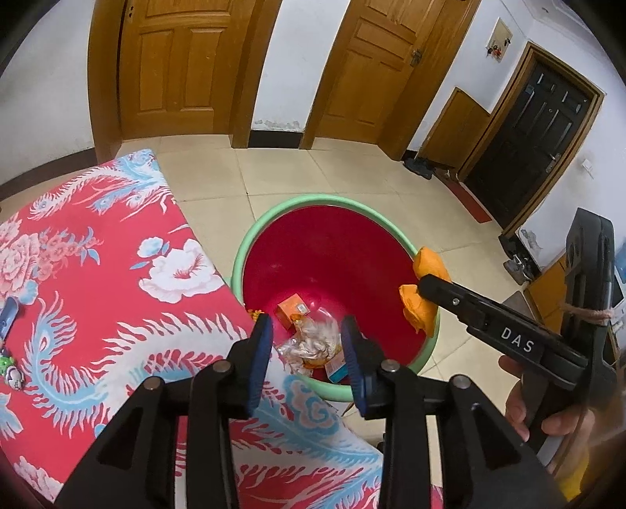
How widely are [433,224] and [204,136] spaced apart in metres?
1.605

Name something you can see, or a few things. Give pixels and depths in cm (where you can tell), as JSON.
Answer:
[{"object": "red phoenix-patterned cloth", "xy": [98, 274]}, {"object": "small orange box", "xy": [289, 309], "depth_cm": 42.7}, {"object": "orange bag", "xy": [428, 266], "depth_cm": 17.2}, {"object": "clear crumpled wrapper", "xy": [313, 340]}]

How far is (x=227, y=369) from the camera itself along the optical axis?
74mm

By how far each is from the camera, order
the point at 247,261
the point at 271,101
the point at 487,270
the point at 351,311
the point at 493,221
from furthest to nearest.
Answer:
1. the point at 493,221
2. the point at 487,270
3. the point at 271,101
4. the point at 351,311
5. the point at 247,261

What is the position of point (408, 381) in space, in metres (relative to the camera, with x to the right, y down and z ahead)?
(0.033, 0.041, 0.069)

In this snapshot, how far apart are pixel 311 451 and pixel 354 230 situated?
0.285m

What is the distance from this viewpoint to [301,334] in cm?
41.2

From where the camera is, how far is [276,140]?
4.556ft

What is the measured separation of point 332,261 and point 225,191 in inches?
33.81

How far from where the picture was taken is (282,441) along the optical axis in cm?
12.3

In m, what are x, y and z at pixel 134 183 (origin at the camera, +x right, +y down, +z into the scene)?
(-0.210, -0.091, 0.222)

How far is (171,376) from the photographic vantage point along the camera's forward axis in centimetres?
12.8

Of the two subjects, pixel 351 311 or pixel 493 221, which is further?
pixel 493 221

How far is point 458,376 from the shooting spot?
0.216ft

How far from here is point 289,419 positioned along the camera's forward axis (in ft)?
0.437

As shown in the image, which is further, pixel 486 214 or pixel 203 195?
pixel 486 214

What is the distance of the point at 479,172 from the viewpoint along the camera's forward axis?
202.5 centimetres

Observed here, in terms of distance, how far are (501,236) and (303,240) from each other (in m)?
2.252
